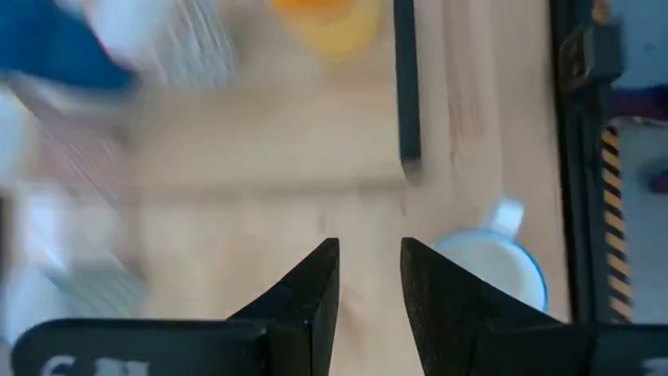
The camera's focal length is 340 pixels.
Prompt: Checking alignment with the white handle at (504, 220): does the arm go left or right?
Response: right

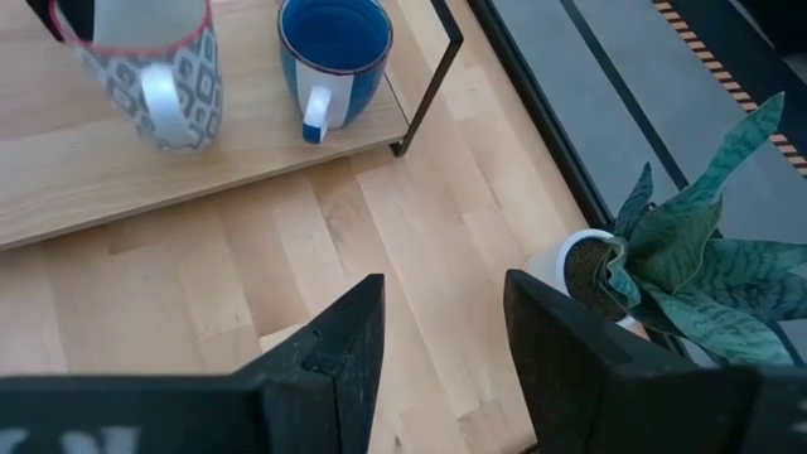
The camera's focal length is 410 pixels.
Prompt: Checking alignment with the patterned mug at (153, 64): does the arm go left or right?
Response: left

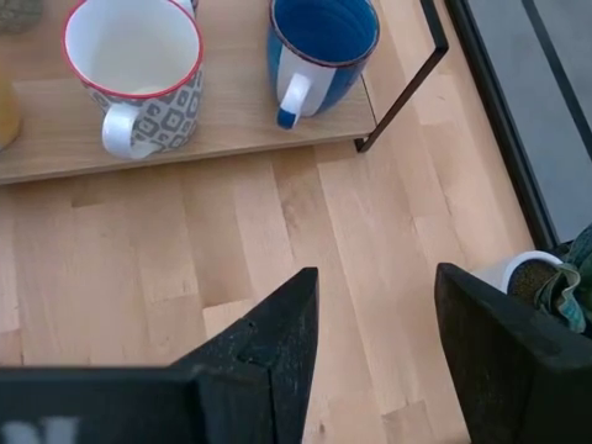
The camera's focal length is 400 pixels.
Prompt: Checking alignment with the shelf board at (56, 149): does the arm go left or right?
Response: left

